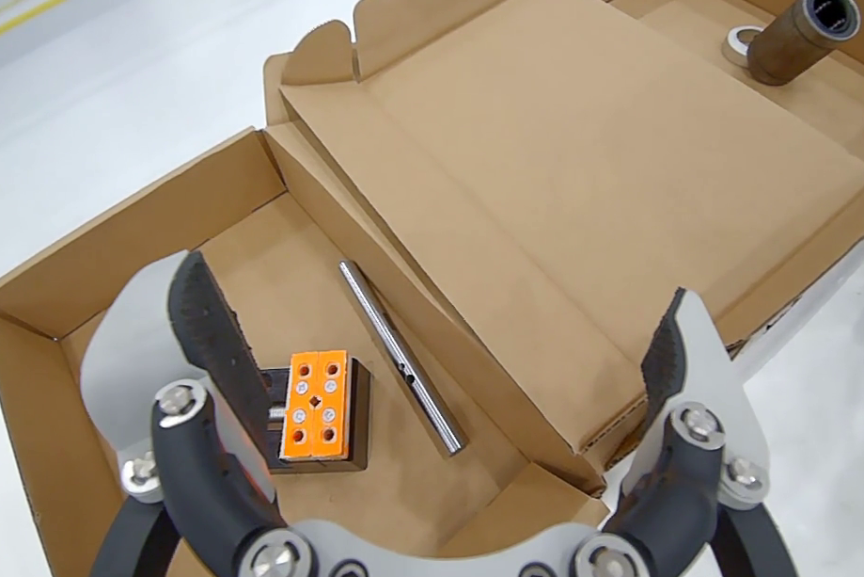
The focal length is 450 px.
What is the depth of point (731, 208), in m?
0.266
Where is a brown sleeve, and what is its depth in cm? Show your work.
Location: (805, 34)
Edge pixels: (783, 11), (818, 60)
Size in the image = sqrt((818 - 783)^2 + (60 - 11)^2) = 60 px
Real size: about 4.9 cm
Depth = focal length * real size / size in the image = 450 * 4.9 / 60 = 36.8 cm
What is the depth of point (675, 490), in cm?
6.9
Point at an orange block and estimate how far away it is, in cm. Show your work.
Location: (318, 407)
Edge pixels: (315, 461), (317, 352)
Size in the image = sqrt((317 - 315)^2 + (461 - 352)^2) = 109 px
Real size: about 5.6 cm
Depth = focal length * real size / size in the image = 450 * 5.6 / 109 = 23.1 cm
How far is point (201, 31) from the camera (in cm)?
175.7
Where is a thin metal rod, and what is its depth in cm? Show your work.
Location: (400, 357)
Edge pixels: (343, 260), (460, 451)
Size in the image = sqrt((460 - 343)^2 + (451 - 260)^2) = 224 px
Real size: about 15.3 cm
Depth = focal length * real size / size in the image = 450 * 15.3 / 224 = 30.7 cm
